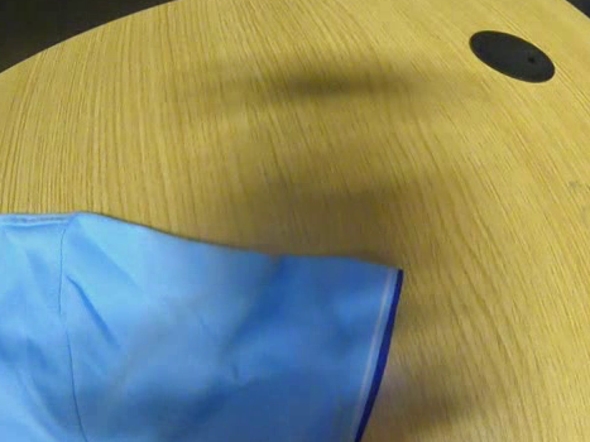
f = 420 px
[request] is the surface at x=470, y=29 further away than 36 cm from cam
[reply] No.
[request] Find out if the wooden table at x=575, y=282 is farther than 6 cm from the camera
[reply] Yes.
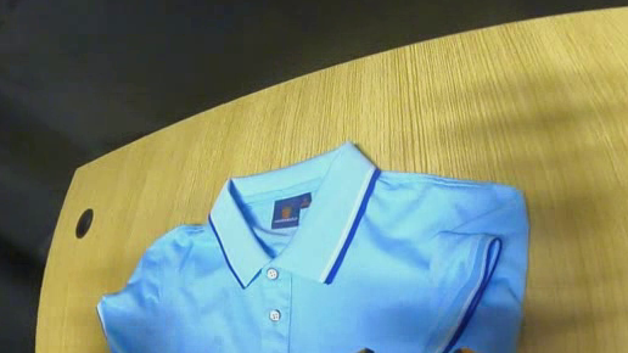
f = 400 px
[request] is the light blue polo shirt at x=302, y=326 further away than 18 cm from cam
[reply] Yes.
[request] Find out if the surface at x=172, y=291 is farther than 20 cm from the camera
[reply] Yes.
